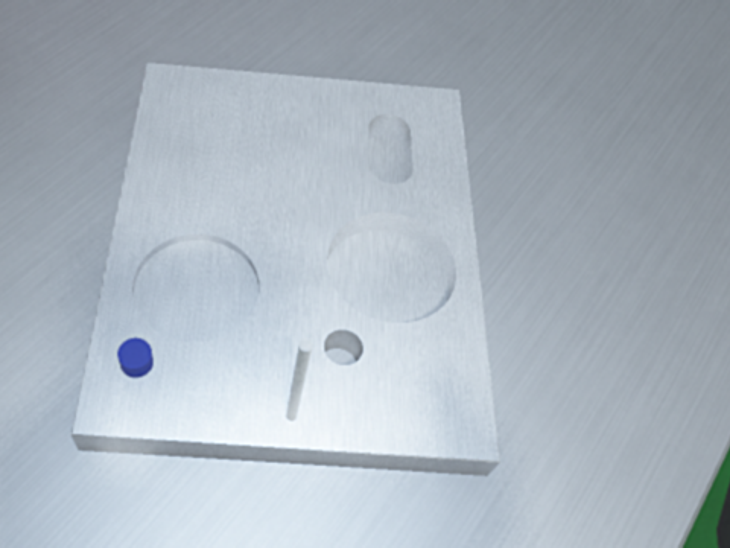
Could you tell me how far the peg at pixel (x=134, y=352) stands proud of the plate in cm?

0.8

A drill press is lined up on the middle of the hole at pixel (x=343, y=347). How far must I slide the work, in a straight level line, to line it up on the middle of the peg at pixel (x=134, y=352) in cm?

7.7

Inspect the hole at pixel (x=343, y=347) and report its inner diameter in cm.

1.5

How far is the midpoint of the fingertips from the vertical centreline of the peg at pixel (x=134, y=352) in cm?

10.6

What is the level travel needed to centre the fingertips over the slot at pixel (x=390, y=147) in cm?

20.8

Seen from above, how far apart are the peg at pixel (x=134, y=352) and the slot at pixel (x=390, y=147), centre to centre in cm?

15.0

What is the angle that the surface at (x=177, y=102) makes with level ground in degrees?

0

